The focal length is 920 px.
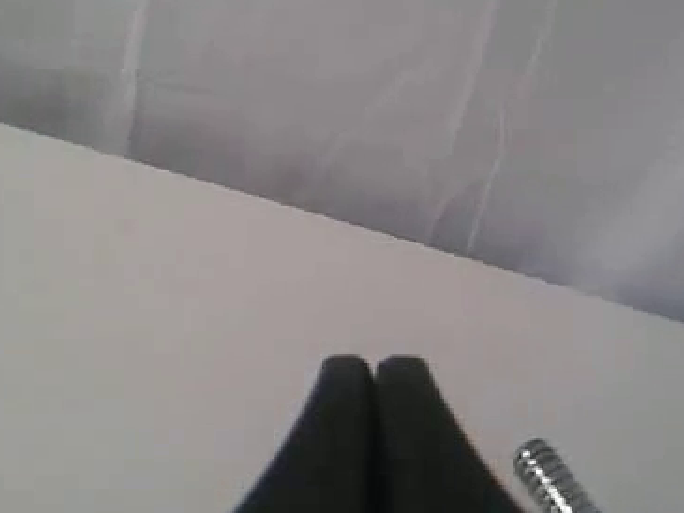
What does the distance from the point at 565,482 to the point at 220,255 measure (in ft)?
0.992

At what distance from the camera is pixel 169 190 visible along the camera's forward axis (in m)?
0.739

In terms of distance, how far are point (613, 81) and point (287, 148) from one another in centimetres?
27.4

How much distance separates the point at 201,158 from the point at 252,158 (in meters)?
0.045

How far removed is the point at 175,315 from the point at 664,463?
328 mm

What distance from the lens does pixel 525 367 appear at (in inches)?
25.90

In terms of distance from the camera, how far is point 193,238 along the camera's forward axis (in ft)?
2.242

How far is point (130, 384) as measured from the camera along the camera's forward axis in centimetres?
52.9

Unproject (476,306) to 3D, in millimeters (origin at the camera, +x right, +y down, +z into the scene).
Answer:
(104, 38, 714)

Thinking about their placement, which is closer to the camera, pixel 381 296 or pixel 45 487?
pixel 45 487

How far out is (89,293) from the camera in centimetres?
59.0

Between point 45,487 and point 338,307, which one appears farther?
point 338,307

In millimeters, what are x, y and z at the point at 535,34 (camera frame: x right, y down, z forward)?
(150, -172, 701)

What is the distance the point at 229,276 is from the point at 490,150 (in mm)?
251

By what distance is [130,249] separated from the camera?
2.124 feet

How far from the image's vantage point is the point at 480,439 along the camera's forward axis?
57.4 cm

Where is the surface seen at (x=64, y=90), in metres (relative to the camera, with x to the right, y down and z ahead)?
(-0.237, -0.142, 0.788)

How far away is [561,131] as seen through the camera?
0.742m

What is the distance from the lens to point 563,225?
0.787 m

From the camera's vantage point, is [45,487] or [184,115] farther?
[184,115]

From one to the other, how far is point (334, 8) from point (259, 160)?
15.2 cm
